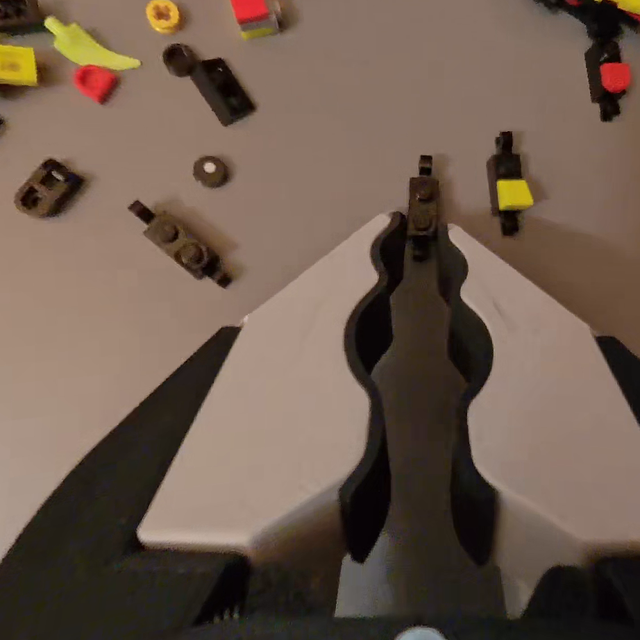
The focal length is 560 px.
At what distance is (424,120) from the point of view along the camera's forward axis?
151 millimetres

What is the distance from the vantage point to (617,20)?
5.66 inches

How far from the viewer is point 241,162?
0.493 ft

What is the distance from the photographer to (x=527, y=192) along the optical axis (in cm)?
13.9

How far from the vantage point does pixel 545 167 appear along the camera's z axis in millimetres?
151

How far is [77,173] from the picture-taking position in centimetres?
14.7
